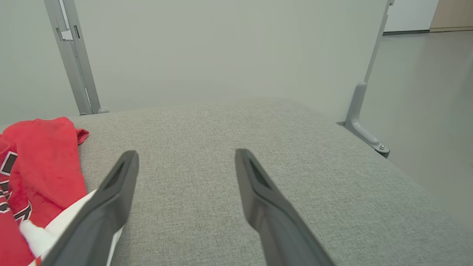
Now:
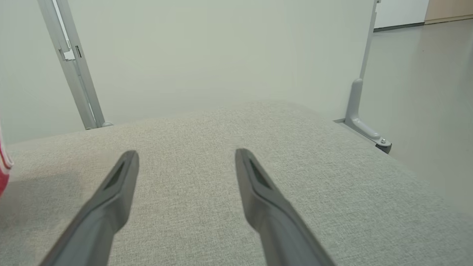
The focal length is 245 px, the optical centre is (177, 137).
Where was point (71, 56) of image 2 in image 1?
[69, 36]
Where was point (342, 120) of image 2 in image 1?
[342, 123]
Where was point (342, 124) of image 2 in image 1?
[342, 127]
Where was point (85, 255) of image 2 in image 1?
on the gripper
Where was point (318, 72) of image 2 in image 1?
[323, 72]
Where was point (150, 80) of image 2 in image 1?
[151, 68]
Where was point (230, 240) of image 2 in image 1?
[228, 248]
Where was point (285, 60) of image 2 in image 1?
[291, 57]
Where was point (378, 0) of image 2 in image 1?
[391, 3]
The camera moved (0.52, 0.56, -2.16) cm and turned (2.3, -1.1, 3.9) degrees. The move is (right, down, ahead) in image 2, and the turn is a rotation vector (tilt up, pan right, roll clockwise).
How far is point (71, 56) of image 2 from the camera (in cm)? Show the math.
Match in image 1: (69, 36)
Lens distortion: small
Without the rotation = (69, 36) rotated by (-2.3, 1.1, -3.9) degrees = (70, 55)
Parallax in x = 70 - 71 = -1 px, too small to triangulate
Estimated depth ≈ 74.3 cm
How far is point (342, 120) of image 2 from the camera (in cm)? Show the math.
Match in image 1: (342, 123)
Lens distortion: small
Without the rotation = (342, 123) rotated by (-2.3, 1.1, -3.9) degrees = (347, 121)
Parallax in x = 347 - 342 = 5 px, too small to triangulate
Estimated depth ≈ 98.8 cm
